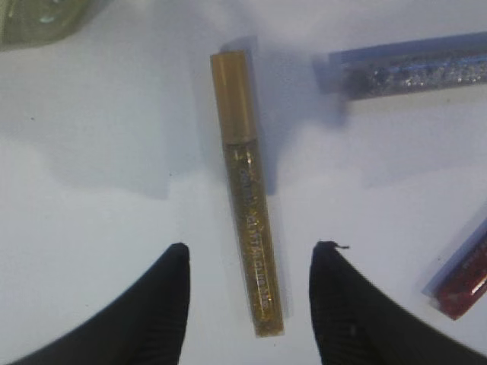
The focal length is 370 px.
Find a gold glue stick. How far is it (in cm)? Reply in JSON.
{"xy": [247, 198], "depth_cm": 15.0}
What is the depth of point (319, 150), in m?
0.155
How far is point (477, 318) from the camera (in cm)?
19.0
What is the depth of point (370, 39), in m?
0.140
